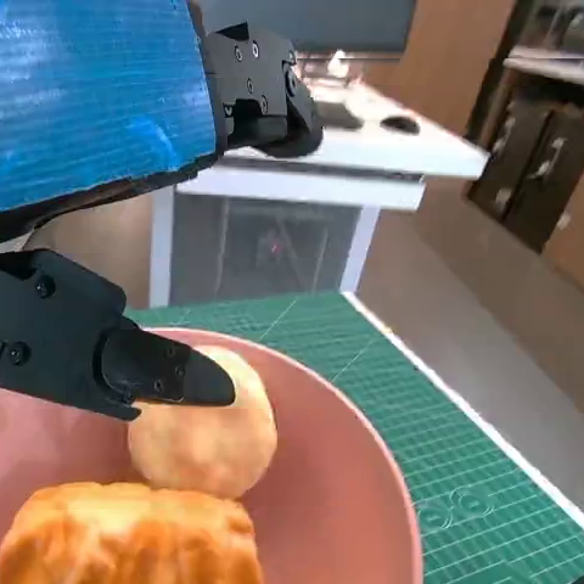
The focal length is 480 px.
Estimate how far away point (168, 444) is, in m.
0.188
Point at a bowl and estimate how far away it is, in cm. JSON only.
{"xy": [330, 507], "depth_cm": 22.3}
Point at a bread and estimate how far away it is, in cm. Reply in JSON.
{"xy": [78, 532], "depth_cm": 17.3}
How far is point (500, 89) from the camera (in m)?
2.750
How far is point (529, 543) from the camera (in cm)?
28.9
